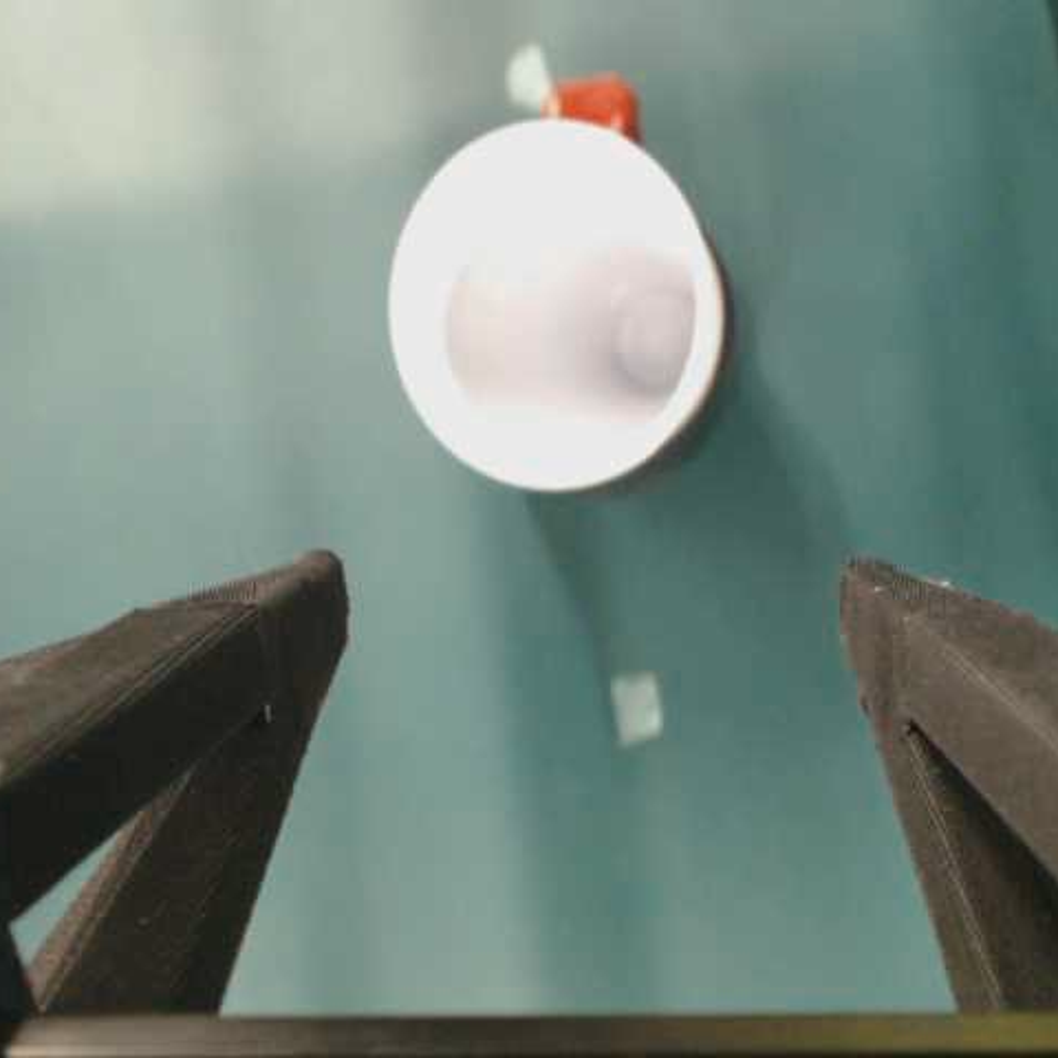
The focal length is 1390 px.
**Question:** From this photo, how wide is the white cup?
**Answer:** 7.7 centimetres.

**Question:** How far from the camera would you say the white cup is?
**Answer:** 35.4 centimetres.

